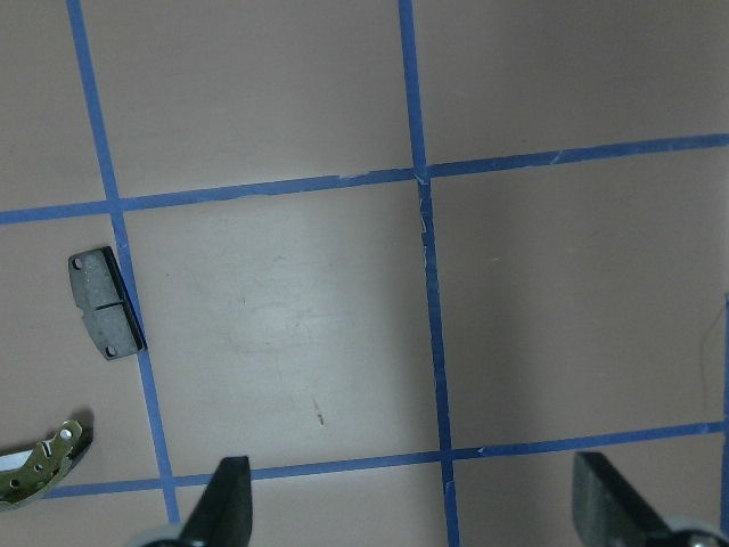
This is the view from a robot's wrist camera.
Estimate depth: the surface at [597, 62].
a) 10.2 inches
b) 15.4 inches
b)
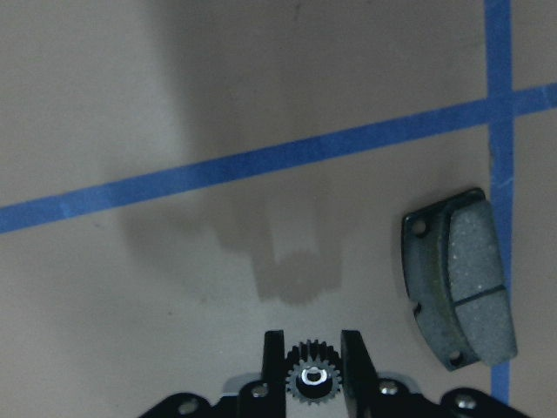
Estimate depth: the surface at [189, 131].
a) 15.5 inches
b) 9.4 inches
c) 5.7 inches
c)
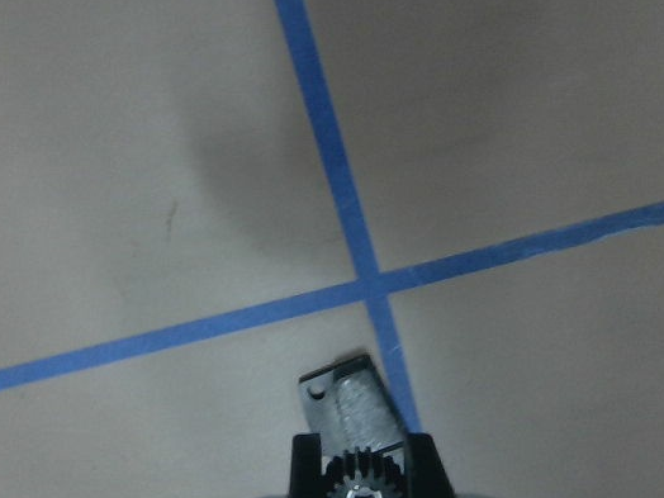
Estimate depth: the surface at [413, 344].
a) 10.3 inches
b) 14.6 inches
a)
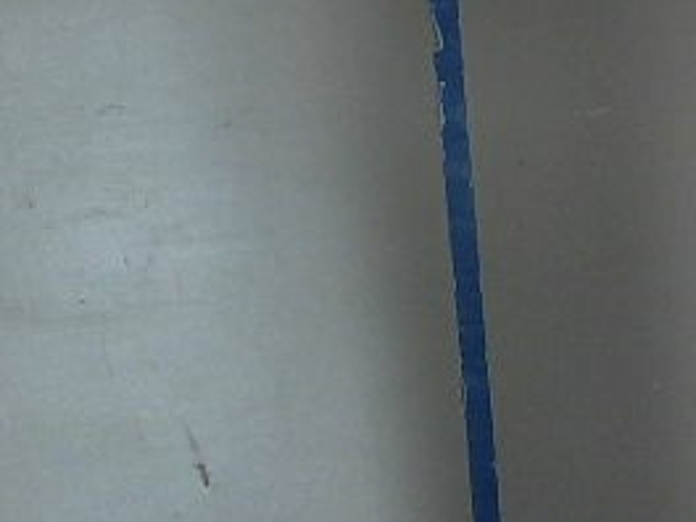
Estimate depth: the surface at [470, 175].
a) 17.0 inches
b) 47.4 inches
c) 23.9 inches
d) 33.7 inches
a)
